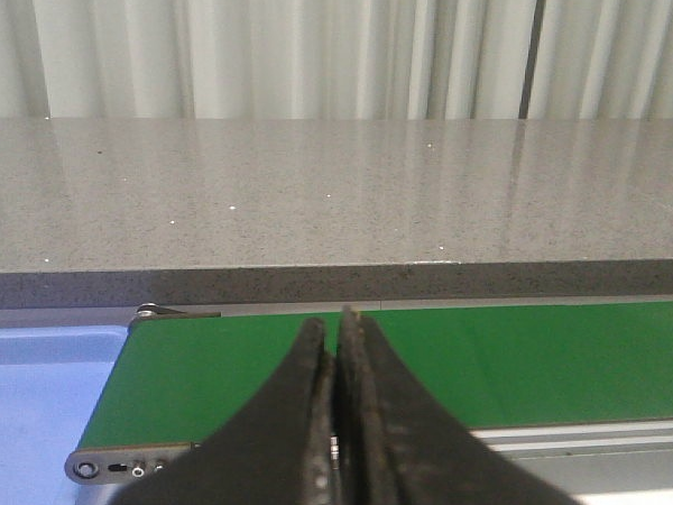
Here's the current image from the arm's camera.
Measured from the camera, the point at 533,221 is 650mm away.
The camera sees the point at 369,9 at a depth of 1036mm.
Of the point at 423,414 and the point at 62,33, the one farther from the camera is the point at 62,33.
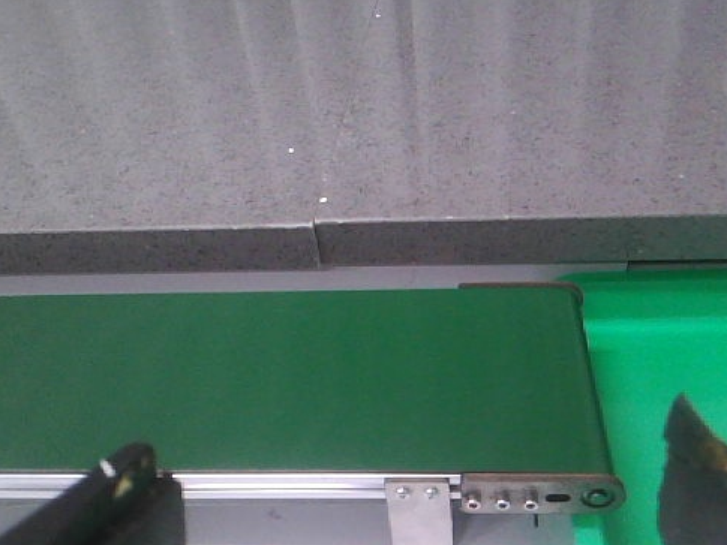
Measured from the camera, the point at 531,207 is 513mm away.
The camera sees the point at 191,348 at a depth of 467mm.
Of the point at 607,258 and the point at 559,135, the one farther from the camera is the point at 559,135.
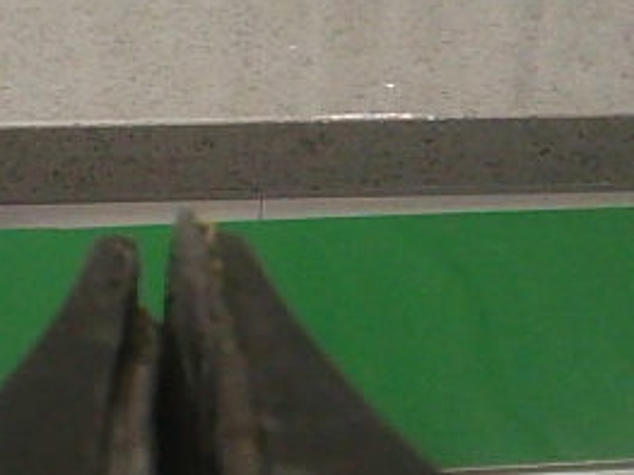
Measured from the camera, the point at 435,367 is 444mm away.
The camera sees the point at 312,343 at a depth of 98mm.
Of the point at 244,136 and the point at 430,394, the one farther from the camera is the point at 244,136.
